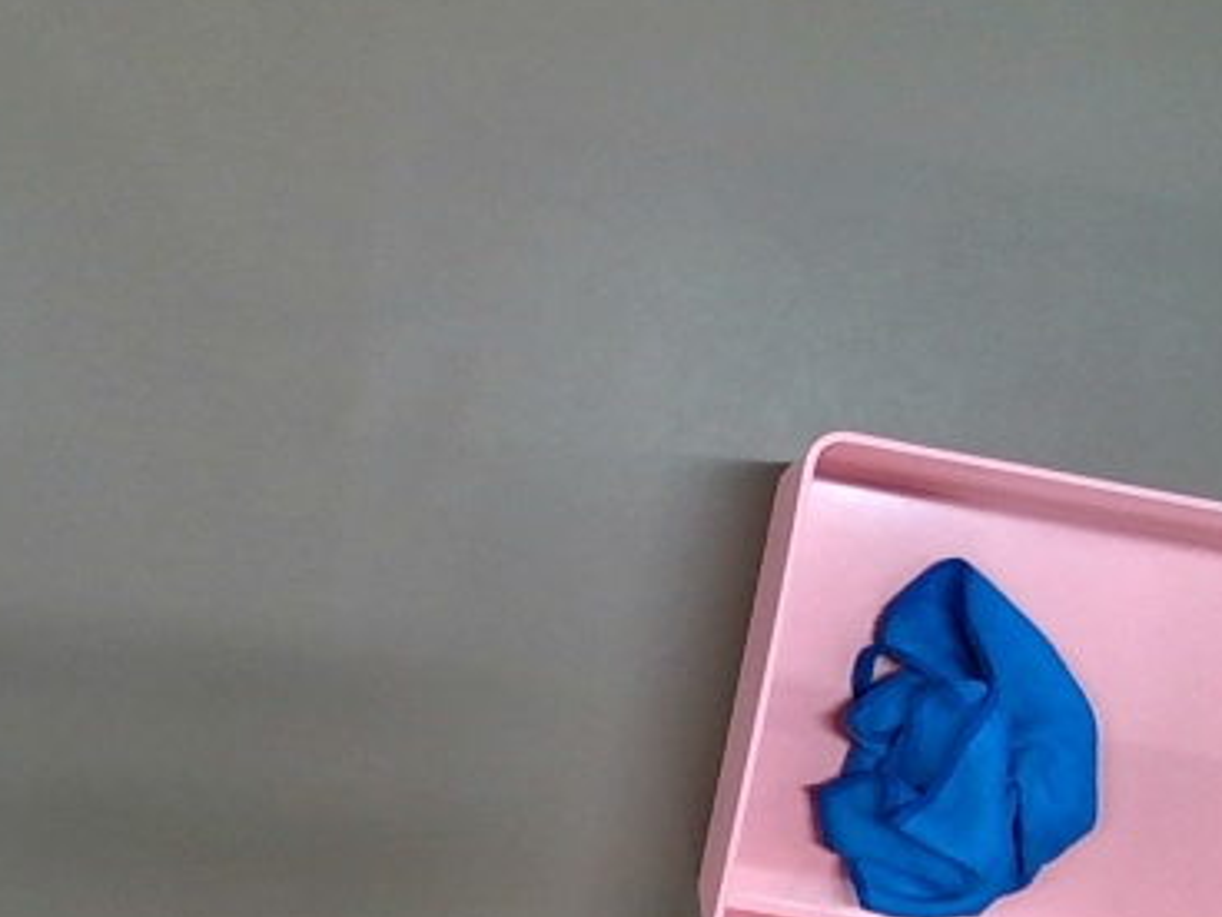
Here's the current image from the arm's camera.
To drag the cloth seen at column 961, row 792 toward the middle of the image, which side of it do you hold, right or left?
left

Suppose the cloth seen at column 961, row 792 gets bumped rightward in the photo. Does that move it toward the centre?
no

